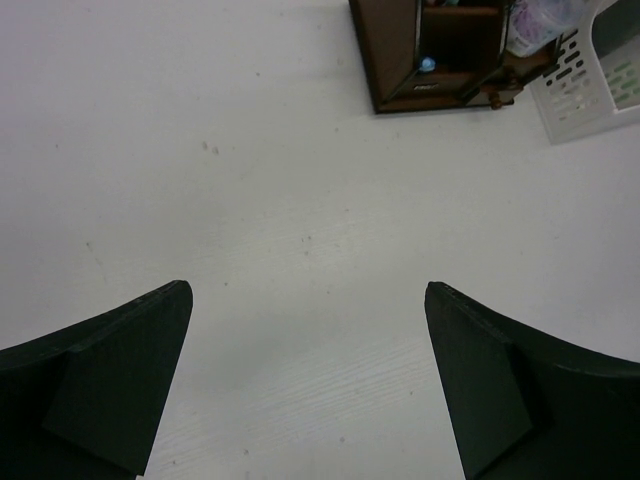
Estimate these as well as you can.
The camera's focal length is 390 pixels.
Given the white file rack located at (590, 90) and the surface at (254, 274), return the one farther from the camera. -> the white file rack located at (590, 90)
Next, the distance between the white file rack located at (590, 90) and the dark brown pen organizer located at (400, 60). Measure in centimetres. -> 25.3 cm
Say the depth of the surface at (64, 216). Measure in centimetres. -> 33.6 cm
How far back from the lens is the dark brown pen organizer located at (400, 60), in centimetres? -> 37.9 cm
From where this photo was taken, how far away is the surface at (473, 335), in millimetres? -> 103 mm
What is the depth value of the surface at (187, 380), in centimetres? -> 34.6 cm
